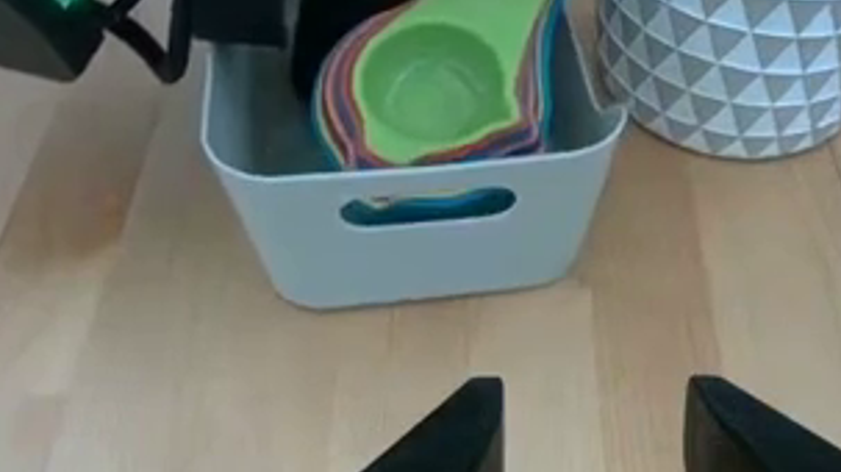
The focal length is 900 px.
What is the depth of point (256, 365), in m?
0.327
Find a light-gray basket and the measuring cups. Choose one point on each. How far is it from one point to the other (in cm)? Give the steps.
Light-gray basket: pixel (403, 217), depth ~ 30.9 cm
Measuring cups: pixel (431, 87), depth ~ 31.4 cm
Difference in the image plane ~ 4.7 cm
Depth difference = 31.4 - 30.9 = 0.5 cm
Straight-line distance = sqrt(difference in the image plane**2 + depth difference**2) = sqrt(4.7**2 + 0.5**2) = 4.7 cm
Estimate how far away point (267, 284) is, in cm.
35.0
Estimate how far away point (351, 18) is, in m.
0.347
